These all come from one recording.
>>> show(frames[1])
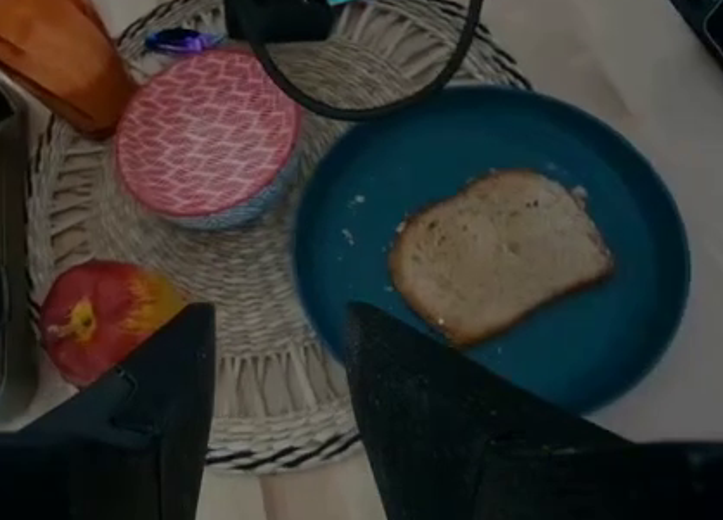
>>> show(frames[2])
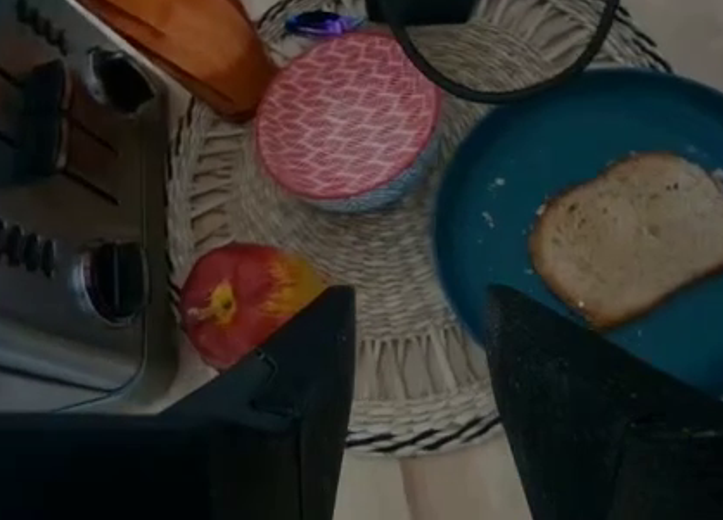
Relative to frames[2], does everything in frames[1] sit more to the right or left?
Left.
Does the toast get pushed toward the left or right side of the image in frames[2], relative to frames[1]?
Right.
